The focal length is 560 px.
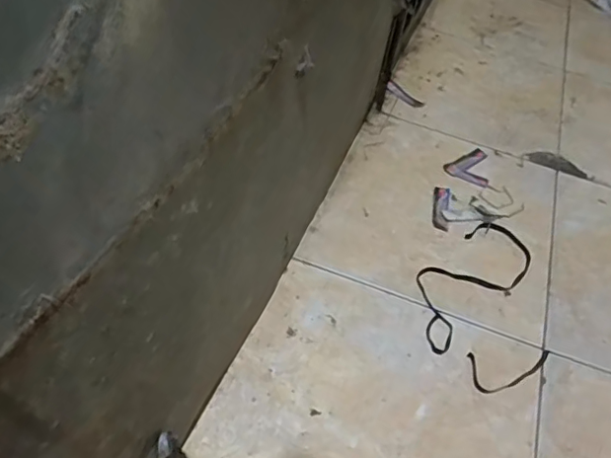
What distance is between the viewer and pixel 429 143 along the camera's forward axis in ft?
3.252

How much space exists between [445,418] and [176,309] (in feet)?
1.196

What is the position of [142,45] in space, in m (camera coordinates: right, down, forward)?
(-0.068, -0.076, 0.237)

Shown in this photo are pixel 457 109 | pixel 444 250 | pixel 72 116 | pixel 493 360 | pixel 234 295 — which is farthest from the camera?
pixel 457 109

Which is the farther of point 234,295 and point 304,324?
point 304,324

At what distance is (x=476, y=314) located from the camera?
725mm

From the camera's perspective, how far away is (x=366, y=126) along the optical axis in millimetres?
982

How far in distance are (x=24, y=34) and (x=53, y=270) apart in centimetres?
10.1

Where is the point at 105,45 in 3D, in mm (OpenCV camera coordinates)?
(-76, -69, 216)

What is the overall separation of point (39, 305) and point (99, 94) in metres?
0.092

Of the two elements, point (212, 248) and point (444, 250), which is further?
point (444, 250)

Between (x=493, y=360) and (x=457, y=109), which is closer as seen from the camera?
(x=493, y=360)

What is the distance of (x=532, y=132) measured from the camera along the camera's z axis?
1.086 meters

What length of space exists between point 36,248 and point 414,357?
1.712ft

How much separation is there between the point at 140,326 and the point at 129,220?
0.295ft

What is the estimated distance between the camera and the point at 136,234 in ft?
0.965

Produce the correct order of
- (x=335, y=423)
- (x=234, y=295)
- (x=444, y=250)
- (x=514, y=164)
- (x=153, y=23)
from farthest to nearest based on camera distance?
(x=514, y=164)
(x=444, y=250)
(x=335, y=423)
(x=234, y=295)
(x=153, y=23)

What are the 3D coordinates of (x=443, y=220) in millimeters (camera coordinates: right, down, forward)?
(211, -13, 839)

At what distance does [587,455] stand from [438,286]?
26.1 cm

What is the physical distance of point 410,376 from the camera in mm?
651

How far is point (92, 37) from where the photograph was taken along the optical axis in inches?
8.14

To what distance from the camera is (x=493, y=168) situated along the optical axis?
946mm

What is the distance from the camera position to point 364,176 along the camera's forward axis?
89.7cm
